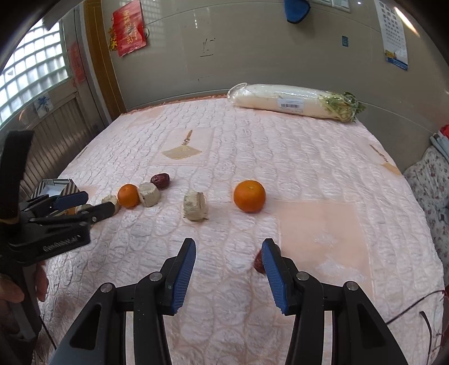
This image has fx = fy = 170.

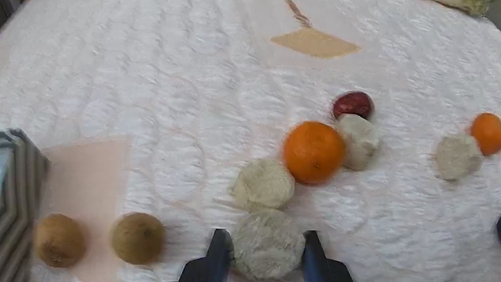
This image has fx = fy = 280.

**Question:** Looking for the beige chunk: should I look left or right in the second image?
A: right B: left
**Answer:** A

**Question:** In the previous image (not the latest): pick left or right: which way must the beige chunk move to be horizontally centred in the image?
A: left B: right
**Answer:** B

